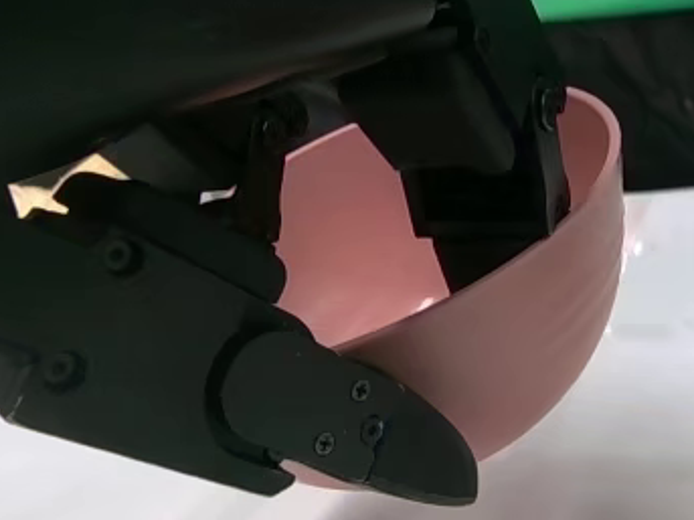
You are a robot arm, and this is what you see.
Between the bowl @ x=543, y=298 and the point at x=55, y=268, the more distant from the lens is the bowl @ x=543, y=298.
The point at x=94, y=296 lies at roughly 9.2 cm from the camera.
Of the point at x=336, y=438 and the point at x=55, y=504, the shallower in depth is the point at x=336, y=438.
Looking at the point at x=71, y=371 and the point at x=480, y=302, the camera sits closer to the point at x=71, y=371.
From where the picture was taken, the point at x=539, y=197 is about 12.8 cm away.
